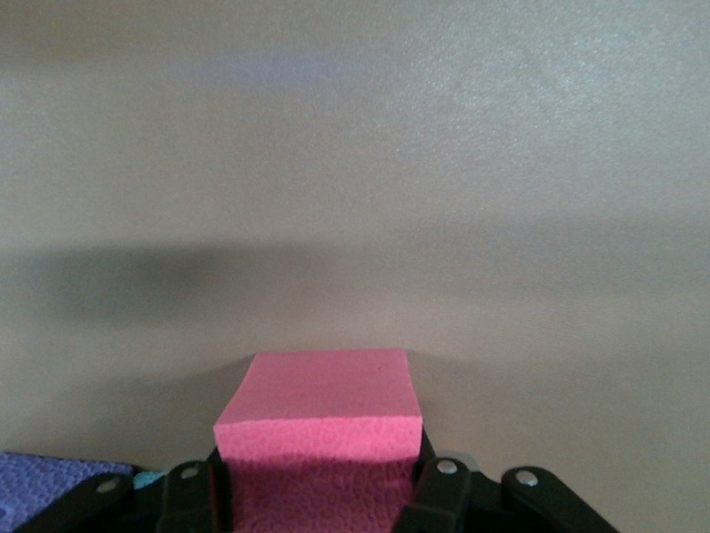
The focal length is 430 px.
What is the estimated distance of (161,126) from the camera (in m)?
0.15

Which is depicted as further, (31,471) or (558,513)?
(31,471)

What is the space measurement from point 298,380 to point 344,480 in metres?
0.04

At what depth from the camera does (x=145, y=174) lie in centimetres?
15.7

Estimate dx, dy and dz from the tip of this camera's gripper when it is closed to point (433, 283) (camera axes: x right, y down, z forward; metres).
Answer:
(0.040, -0.054, 0.001)

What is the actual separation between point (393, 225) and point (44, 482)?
17.2 cm

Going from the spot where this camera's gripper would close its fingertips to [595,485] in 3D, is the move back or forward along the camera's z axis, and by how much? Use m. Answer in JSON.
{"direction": "forward", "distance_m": 0.019}

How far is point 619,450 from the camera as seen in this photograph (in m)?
0.18

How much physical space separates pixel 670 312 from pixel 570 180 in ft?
0.22

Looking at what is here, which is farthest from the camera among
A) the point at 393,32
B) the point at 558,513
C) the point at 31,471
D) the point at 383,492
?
the point at 31,471

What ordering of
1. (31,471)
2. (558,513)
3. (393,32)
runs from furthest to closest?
(31,471), (393,32), (558,513)

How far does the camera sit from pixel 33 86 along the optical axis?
5.94 inches

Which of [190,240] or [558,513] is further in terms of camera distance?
[190,240]

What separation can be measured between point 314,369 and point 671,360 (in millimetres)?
144

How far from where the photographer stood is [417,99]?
151mm

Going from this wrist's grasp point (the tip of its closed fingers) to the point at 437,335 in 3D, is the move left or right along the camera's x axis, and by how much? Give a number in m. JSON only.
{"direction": "right", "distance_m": 0.042}

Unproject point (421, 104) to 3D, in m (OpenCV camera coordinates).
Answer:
(0.022, -0.058, 0.152)

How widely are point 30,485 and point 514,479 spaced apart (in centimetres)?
18.3

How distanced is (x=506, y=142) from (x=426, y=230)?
0.139ft

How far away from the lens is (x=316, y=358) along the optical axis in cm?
16.1

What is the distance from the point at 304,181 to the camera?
0.516 ft

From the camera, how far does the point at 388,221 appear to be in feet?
0.53

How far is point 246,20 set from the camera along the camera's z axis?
0.15 m

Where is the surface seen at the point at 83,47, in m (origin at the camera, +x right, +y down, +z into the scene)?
(-0.095, -0.077, 0.148)

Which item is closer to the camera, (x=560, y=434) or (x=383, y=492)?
(x=383, y=492)

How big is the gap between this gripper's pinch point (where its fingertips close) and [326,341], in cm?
3.2

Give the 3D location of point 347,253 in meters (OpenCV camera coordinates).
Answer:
(-0.004, -0.006, 0.163)
